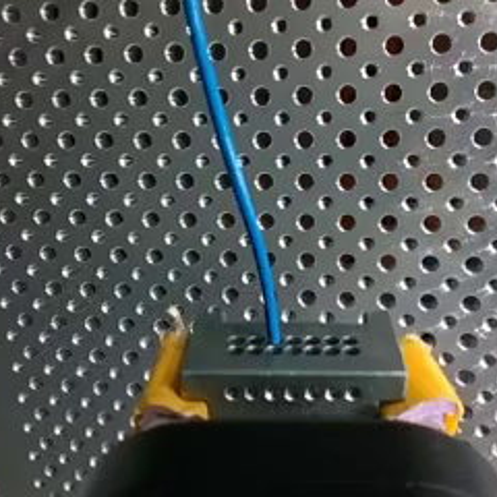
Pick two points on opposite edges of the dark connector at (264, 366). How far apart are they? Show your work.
Real size ≈ 4.0 cm
Opposite edges: (183, 367), (404, 365)
Apparent size = √((404 − 183)² + (367 − 365)²) = 221 px
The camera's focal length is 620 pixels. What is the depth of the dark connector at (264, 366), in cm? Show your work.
Distance = focal length × real size / apparent size = 620 × 4.0 / 221 = 11.2 cm
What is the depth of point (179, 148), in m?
0.306
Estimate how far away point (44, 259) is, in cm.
33.8
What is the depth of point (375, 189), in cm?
29.4
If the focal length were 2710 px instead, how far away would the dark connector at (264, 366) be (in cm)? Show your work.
Distance = focal length × real size / apparent size = 2710 × 4.0 / 221 = 49.0 cm
